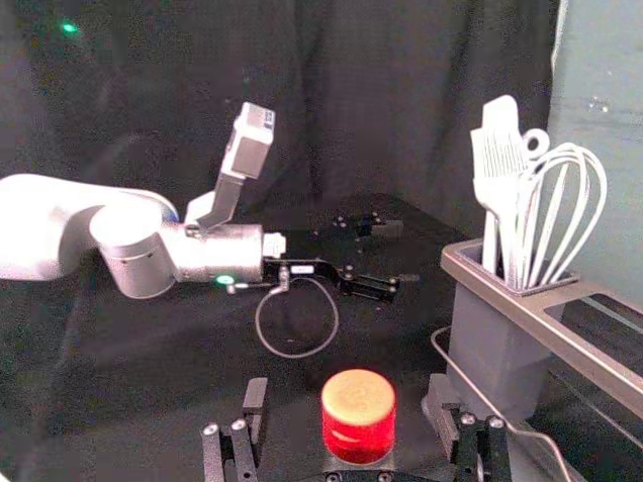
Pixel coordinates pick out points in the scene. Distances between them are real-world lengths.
Straight-line distance, pixel (372, 71) to pixel (404, 419)? Reply in plain English.
=> A string stretched from pixel (372, 71) to pixel (404, 419) would measure 25 inches.
Straight-line distance, pixel (293, 298) to pixel (529, 258)? Reply in plain English.
=> A string stretched from pixel (293, 298) to pixel (529, 258) would measure 13 inches.
Straight-line distance, pixel (26, 192) to pixel (194, 32)? Reply in plain English.
=> A string stretched from pixel (26, 192) to pixel (194, 32) would measure 17 inches.
Does the gap between the lens and pixel (372, 71) exceed 10 inches? True or false?
=> True
What distance is pixel (404, 419) from the camera at? Reply in plain English.
=> Measured from the camera, pixel (404, 419) is 14 inches away.
Which one is deeper in the image, pixel (425, 273) or pixel (26, 192)? Reply in plain English.
=> Given pixel (26, 192) and pixel (425, 273), the farther one from the lens is pixel (425, 273).
What distance is pixel (194, 32) from the camera at? Reply in plain English.
=> The distance between the camera and pixel (194, 32) comes out to 26 inches.
Is the camera closer to pixel (529, 258) than to pixel (293, 298)? True or false?
=> True
